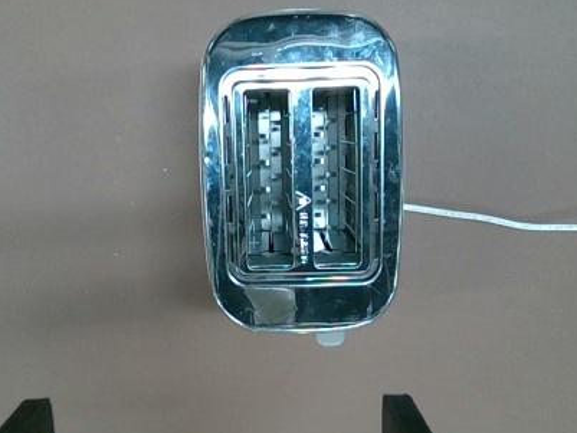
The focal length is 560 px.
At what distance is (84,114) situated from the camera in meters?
0.59

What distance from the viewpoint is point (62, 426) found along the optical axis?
0.65m

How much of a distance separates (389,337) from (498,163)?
227mm

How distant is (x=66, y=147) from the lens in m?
0.60

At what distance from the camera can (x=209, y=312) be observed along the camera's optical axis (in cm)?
63.2

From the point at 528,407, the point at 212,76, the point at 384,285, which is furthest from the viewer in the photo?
the point at 528,407

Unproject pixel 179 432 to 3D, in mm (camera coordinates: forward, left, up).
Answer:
(653, 129, -254)

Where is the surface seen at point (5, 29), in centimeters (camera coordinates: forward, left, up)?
(57.5, 30.5, 20.2)

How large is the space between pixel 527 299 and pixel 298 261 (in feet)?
1.09

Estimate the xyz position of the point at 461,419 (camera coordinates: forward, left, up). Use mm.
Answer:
(660, -199, -235)

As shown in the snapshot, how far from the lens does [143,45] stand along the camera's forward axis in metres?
0.58

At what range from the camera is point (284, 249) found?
455 mm

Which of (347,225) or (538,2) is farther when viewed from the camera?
(538,2)

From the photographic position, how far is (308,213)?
0.43 meters

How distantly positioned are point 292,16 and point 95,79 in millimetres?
275

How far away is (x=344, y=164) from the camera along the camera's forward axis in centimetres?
46.0

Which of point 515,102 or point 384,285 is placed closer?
point 384,285

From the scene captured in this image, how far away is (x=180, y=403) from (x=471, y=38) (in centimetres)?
52.0

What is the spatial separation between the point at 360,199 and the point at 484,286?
26.8 centimetres

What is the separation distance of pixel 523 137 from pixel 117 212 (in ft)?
1.48

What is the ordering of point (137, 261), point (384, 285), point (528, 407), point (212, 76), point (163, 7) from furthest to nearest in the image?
point (528, 407) → point (137, 261) → point (163, 7) → point (384, 285) → point (212, 76)

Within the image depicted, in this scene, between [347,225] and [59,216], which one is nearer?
[347,225]

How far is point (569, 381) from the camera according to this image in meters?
0.66
